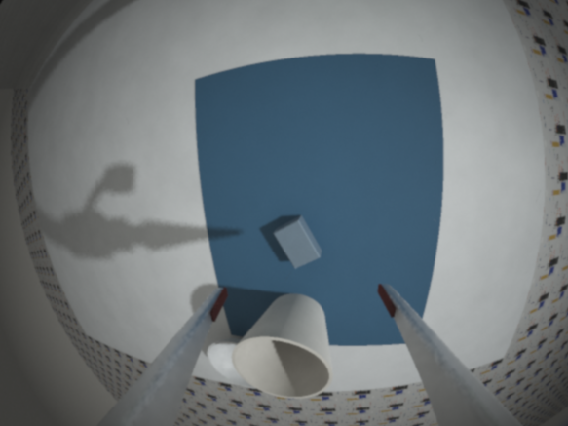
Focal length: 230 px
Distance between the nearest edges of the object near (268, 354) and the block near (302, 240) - 3.6 cm
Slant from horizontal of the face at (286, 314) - 81°
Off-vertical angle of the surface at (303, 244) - 89°
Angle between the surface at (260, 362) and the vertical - 10°
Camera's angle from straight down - 19°
